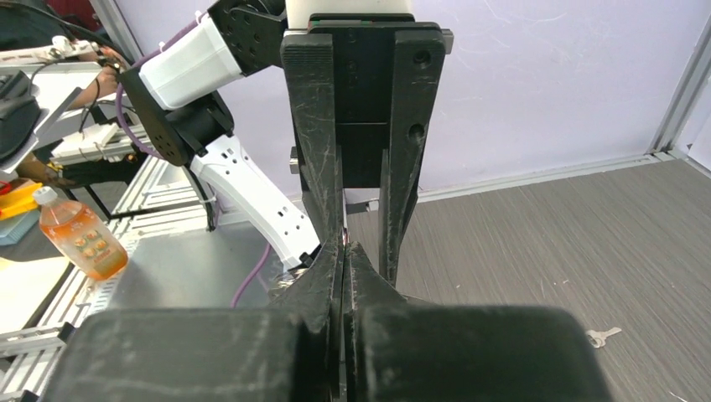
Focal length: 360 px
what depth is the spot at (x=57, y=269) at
About 130.4 centimeters
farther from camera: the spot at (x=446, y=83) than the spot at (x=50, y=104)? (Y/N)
Y
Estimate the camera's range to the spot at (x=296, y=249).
About 47.8 centimeters
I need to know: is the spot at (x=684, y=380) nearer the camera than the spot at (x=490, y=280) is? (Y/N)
Y
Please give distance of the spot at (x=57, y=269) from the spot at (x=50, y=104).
About 116.7 centimeters
